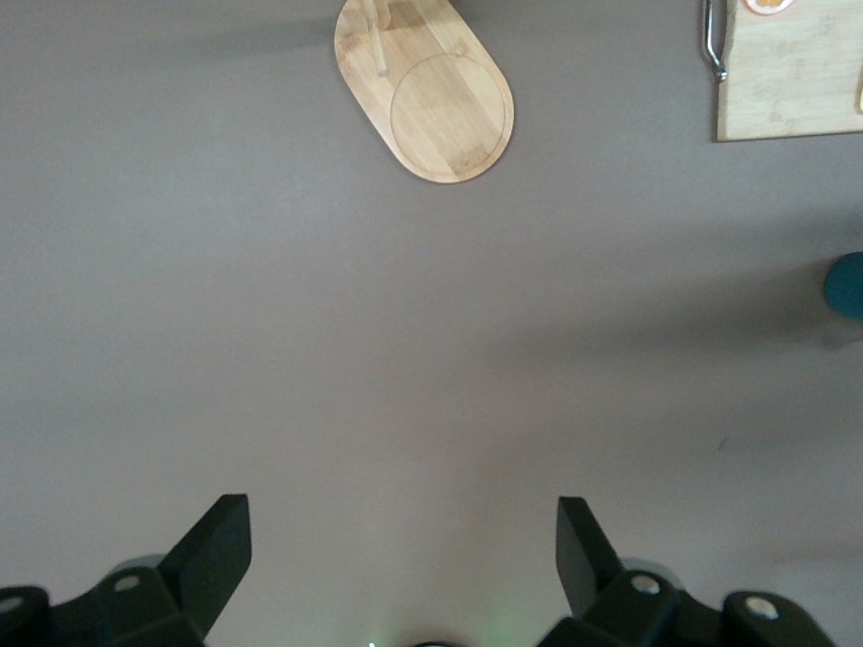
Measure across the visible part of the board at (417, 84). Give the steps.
True size: about 13.5 cm
Opposite edges: (369, 118), (480, 42)
Size in the image = sqrt((480 - 369)^2 + (118 - 42)^2) = 135 px
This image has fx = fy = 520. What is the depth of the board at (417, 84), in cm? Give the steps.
Depth = focal length * true size / size in the image = 520 * 13.5 / 135 = 52.0 cm
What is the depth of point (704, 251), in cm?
58.0
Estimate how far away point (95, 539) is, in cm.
66.2
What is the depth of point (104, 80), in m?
0.546
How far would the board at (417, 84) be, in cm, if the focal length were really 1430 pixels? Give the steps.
Depth = focal length * true size / size in the image = 1430 * 13.5 / 135 = 143.0 cm
